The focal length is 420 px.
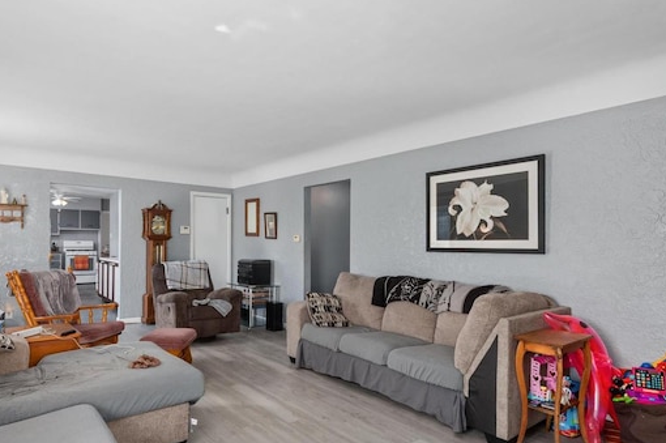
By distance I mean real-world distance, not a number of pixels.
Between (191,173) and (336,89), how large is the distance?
4249mm

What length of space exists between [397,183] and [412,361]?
2061 millimetres

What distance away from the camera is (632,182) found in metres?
3.03

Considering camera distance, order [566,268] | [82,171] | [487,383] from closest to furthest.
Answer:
[487,383]
[566,268]
[82,171]

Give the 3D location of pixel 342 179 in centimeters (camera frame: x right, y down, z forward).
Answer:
(11, -52, 534)

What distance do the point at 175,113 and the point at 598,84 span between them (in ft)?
11.4

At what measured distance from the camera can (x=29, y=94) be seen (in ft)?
11.0

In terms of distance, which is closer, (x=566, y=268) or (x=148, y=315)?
(x=566, y=268)

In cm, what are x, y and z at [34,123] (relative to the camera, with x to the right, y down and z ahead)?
(-307, -101, 418)

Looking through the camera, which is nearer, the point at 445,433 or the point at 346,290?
the point at 445,433

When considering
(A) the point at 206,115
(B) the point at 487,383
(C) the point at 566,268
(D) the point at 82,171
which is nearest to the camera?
(B) the point at 487,383

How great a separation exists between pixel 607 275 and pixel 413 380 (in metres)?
1.59

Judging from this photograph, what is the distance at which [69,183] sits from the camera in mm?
5695

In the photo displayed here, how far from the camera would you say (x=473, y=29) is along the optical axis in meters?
2.48

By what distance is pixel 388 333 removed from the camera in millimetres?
3857

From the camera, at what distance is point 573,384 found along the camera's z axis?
9.97ft

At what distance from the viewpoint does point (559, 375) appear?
2.50 metres

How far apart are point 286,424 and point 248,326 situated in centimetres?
348

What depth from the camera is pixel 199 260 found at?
21.1ft

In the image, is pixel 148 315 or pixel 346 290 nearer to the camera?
pixel 346 290

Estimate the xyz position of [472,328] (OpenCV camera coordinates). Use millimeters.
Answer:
(929, 723, 2846)

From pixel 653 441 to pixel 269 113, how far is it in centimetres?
368

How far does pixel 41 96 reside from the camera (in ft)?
11.1
